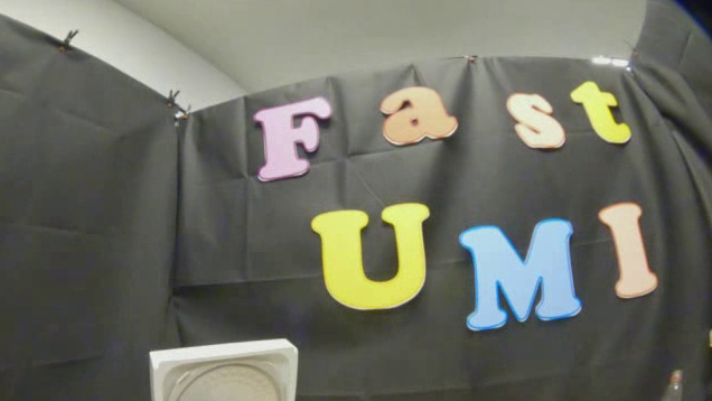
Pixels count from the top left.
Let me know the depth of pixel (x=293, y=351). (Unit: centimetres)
Around 54.3 cm.
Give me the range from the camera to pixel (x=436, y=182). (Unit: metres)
Its depth is about 1.103 m.
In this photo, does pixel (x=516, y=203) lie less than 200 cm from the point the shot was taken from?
Yep.
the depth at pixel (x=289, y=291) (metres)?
I'd estimate 1.039 m.
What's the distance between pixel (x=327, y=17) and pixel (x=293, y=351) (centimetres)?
Around 314.0 cm, point to point.
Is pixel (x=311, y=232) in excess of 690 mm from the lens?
Yep.
